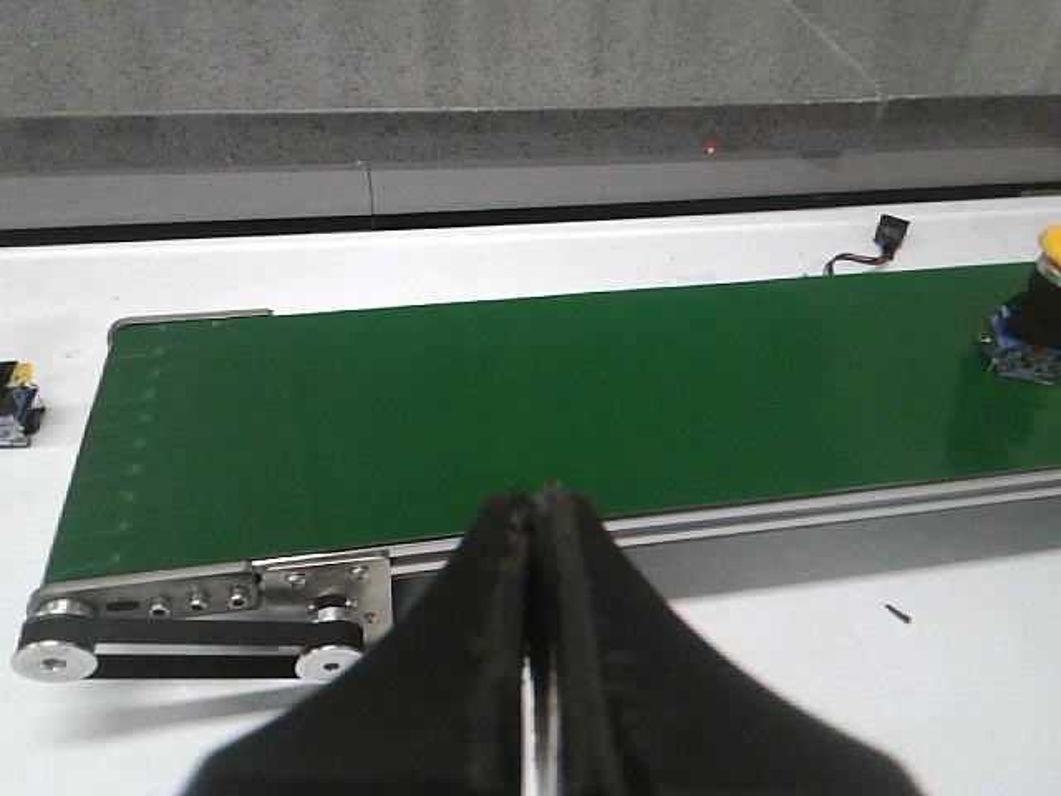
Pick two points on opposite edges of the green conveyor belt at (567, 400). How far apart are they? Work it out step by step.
Real span ≈ 43.1 cm
Opposite edges: (79, 455), (979, 355)
Span in pixels = √((979 - 79)² + (455 - 355)²) = 906 px
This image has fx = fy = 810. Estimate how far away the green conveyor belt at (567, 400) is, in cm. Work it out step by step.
Depth = focal length × real span / span in pixels = 810 × 43.1 / 906 = 38.5 cm
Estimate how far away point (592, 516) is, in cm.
10.1
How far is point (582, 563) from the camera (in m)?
0.087
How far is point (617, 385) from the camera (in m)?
0.397
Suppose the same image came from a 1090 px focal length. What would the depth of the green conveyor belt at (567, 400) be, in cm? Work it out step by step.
Depth = focal length × real span / span in pixels = 1090 × 43.1 / 906 = 51.9 cm
